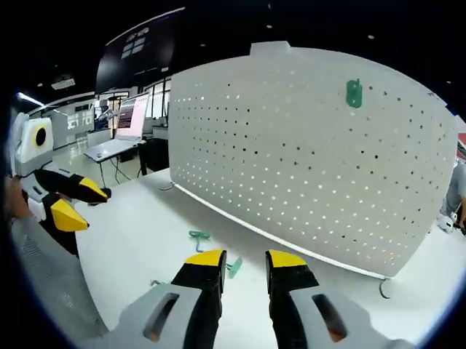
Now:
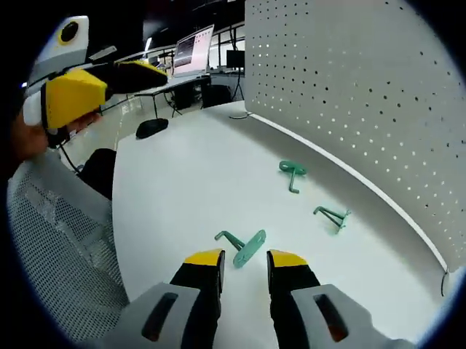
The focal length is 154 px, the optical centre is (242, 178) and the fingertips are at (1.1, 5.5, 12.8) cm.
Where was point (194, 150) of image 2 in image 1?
[131, 221]
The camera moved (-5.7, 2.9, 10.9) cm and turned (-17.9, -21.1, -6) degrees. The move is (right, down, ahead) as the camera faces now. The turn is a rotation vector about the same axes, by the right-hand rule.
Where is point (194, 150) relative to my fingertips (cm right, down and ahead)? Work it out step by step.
In image 1: (131, 221)
Lens distortion: too large to triangulate
Estimated depth ~ 28.1 cm
Right of the camera ~ -9.1 cm
Down from the camera ~ -5.2 cm
Offset = (right, down, depth) - fingertips = (-9.1, -5.2, 28.1) - (1.1, 5.5, 12.8) = (-10.2, -10.7, 15.3) cm
Between the fingers? no
